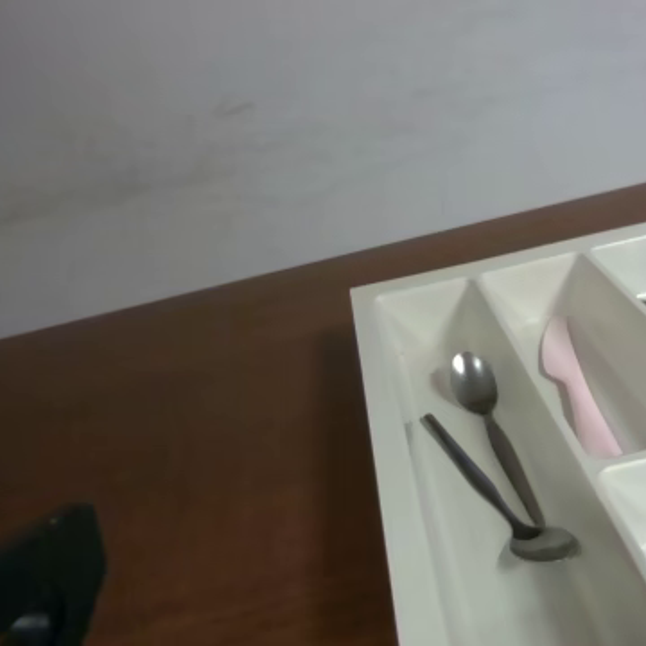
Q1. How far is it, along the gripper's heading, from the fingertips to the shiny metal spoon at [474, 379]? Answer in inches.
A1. About 9.8 inches along the axis.

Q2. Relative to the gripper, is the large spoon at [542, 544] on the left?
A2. nope

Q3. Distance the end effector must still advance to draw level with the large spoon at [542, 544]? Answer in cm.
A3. The large spoon at [542, 544] is 12.7 centimeters ahead.

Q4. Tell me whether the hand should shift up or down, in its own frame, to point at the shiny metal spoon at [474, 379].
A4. Move down.

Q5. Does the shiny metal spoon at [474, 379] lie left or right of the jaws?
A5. It's right for the shiny metal spoon at [474, 379].

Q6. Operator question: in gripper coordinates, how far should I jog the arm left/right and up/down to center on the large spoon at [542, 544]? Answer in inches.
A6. The gripper should go 3.0 inches to the right and 5.5 inches down.

